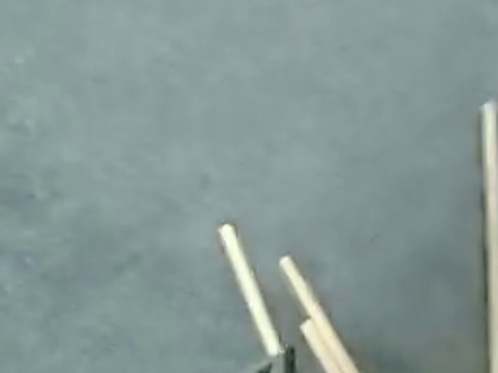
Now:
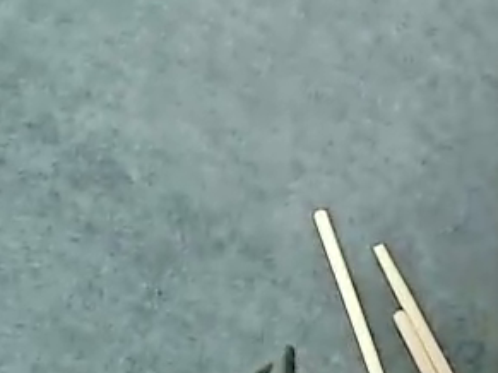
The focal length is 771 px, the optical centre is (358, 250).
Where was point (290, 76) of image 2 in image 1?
[197, 93]
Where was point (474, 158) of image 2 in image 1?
[381, 171]
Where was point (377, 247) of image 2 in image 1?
[284, 259]
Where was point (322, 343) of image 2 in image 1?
[231, 354]
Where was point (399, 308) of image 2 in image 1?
[308, 319]
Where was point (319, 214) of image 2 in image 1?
[226, 228]
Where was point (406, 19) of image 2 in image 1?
[311, 39]
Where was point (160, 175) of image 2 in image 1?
[66, 192]
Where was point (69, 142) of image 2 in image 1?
out of view
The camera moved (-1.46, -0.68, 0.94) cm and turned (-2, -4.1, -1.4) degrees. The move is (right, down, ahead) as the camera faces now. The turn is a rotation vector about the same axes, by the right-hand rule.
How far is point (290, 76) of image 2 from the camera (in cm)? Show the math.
In image 1: (197, 93)
Lens distortion: small
Corrected for the turn = (197, 93) rotated by (2, 4.1, 1.4) degrees = (257, 64)
Parallax in x = 257 − 290 = -33 px
Pixels from centre = 257 − 358 = -101 px
Depth = (focal length × move right − pixels from centre × move ahead) ÷ parallax = (771 × (-1.46) − (-101) × 0.94) ÷ (-33) = (-1125.66 − (-94.94)) ÷ (-33) = -1030.72 ÷ (-33) = 31.2 cm
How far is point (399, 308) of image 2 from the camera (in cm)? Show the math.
In image 1: (308, 319)
Lens distortion: small
Corrected for the turn = (308, 319) rotated by (2, 4.1, 1.4) degrees = (362, 291)
Parallax in x = 362 − 399 = -37 px
Pixels from centre = 362 − 358 = 4 px
Depth = (focal length × move right − pixels from centre × move ahead) ÷ parallax = (771 × (-1.46) − 4 × 0.94) ÷ (-37) = (-1125.66 − 3.76) ÷ (-37) = -1129.42 ÷ (-37) = 30.5 cm
